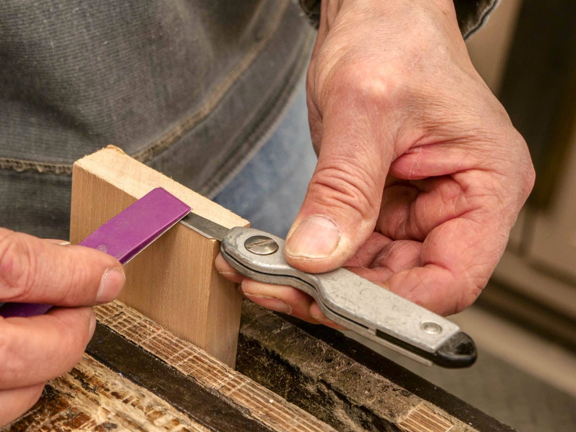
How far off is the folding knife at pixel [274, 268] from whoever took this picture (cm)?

Roughly 32.7 centimeters.

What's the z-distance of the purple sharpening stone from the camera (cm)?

I'd estimate 32.0 centimeters.

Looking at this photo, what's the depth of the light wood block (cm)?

Maybe 34.3 centimeters.

